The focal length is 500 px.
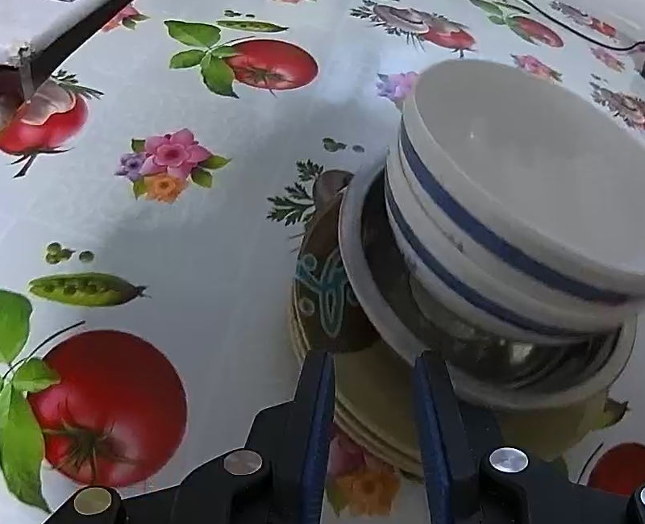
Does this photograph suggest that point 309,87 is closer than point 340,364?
No

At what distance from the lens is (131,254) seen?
8.76 inches

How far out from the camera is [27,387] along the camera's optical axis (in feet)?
0.575

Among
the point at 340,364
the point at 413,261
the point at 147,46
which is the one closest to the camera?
the point at 413,261

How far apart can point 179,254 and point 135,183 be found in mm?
52

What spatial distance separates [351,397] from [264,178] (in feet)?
0.461

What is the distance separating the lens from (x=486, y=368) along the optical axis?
15.8cm

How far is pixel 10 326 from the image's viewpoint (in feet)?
0.618

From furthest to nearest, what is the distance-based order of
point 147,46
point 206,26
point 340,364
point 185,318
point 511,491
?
point 206,26
point 147,46
point 185,318
point 340,364
point 511,491

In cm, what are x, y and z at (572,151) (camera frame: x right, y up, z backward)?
(9.7, 4.3, -17.2)

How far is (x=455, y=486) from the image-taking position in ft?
0.242

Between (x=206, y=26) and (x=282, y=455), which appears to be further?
(x=206, y=26)

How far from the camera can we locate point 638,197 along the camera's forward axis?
0.157 meters

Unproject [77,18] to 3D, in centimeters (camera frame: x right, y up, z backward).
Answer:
(-22.0, 20.8, -35.9)

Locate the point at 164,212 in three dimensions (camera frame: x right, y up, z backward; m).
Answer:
(-0.080, 0.024, -0.240)

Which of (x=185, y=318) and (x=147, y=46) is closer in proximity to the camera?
(x=185, y=318)

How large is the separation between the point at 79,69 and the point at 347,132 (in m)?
0.190

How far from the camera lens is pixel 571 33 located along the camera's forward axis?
526 mm

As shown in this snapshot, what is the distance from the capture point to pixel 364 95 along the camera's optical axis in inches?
12.98

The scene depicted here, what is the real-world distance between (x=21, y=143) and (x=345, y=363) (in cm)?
22.4

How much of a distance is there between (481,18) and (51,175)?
0.454 m

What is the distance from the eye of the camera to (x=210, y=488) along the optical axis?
0.248 feet

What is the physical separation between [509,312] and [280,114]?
0.214m
